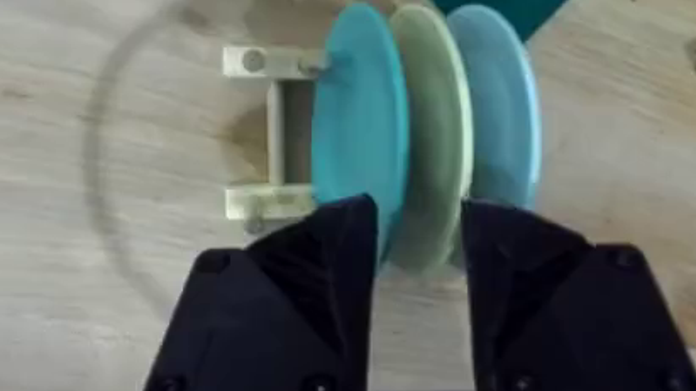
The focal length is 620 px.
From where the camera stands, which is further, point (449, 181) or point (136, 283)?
point (136, 283)

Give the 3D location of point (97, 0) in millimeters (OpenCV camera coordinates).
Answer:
(-114, -90, 294)

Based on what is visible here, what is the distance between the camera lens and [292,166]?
317 mm

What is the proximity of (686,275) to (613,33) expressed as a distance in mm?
157

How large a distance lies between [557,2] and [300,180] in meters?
0.17

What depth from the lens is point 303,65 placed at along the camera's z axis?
0.29m

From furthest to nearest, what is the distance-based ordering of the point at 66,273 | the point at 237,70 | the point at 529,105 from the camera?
the point at 66,273 → the point at 237,70 → the point at 529,105

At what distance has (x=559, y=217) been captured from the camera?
346 mm

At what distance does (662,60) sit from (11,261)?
35.6 cm

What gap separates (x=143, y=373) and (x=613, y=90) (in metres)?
0.29

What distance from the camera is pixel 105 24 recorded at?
29.6 cm

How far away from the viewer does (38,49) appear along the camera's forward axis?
0.963 feet

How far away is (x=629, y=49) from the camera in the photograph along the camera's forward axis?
33.6 cm

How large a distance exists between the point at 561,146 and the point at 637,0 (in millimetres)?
94

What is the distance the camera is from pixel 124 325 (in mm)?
319

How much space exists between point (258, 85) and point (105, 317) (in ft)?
0.44

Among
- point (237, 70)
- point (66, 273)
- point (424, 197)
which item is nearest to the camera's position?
point (424, 197)

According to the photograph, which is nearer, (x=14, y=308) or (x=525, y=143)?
(x=525, y=143)

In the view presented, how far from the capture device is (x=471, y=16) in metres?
0.25

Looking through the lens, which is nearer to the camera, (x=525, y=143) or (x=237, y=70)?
(x=525, y=143)

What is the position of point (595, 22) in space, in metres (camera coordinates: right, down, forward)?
(0.138, -0.097, 0.331)

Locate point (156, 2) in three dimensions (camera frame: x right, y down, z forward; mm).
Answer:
(-89, -91, 297)

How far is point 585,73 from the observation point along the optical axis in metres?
0.34
